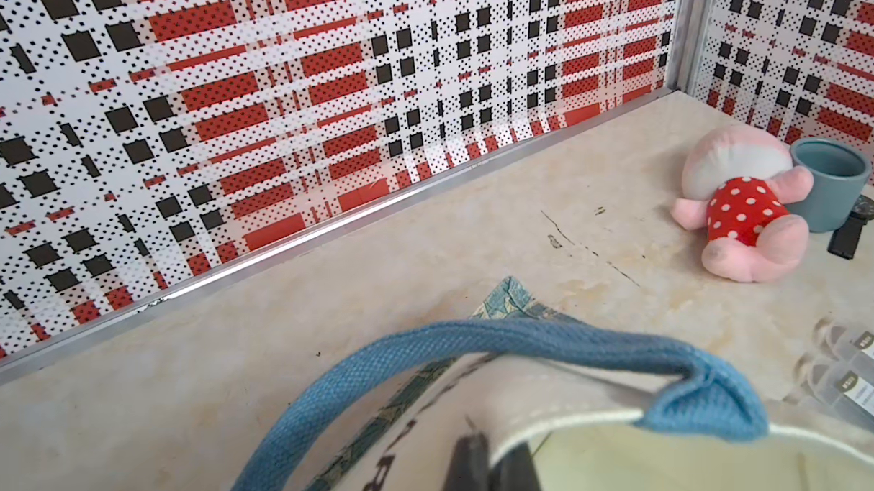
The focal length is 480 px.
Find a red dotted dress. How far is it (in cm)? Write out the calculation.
Location: (746, 205)
Endpoints: (715, 239), (767, 185)
Span in the image = √((767 - 715)² + (239 - 185)²) = 75 px
Actual span ≈ 7.1 cm
Distance from the camera = focal length · actual span / span in the image = 480 · 7.1 / 75 = 45.4 cm
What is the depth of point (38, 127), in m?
0.418
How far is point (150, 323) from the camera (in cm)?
49.3
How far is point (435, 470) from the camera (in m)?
0.097
